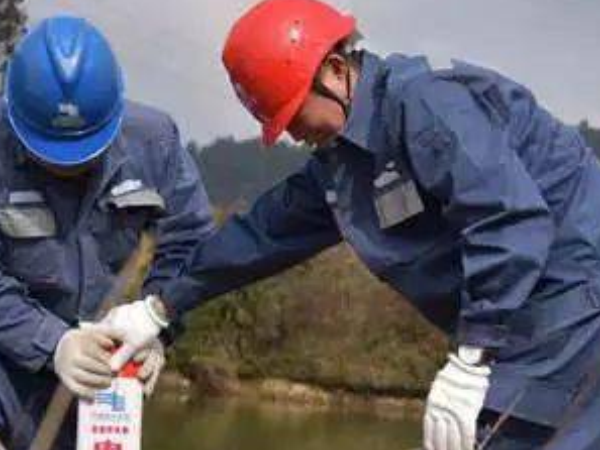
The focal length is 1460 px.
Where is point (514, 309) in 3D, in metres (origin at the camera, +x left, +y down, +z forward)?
(-0.39, 0.16, 2.74)

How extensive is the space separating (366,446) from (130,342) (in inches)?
492

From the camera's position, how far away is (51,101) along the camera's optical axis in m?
3.26

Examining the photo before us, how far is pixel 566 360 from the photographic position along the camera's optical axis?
2.87 meters

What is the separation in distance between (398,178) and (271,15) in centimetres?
42

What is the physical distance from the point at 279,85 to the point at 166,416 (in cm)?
1414

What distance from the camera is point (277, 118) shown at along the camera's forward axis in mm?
2975

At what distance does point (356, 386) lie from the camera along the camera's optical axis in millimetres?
21796

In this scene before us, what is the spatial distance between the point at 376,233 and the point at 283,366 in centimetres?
1865

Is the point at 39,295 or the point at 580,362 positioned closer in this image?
the point at 580,362

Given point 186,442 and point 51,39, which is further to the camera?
point 186,442

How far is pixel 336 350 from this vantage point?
21842mm

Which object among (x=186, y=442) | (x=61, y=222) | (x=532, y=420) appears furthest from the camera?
(x=186, y=442)

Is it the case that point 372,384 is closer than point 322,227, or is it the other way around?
point 322,227

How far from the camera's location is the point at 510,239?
2.73 meters

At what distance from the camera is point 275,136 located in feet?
9.95

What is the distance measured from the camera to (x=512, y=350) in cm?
287

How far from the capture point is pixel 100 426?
3.03 meters

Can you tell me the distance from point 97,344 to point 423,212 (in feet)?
2.52

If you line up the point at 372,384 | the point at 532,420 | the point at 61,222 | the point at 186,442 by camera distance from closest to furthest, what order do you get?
1. the point at 532,420
2. the point at 61,222
3. the point at 186,442
4. the point at 372,384

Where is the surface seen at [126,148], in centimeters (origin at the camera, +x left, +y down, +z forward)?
(42, -19, 354)

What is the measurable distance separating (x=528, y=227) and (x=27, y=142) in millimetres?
1197

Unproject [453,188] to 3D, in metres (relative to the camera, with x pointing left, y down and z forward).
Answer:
(-0.28, -0.07, 2.77)
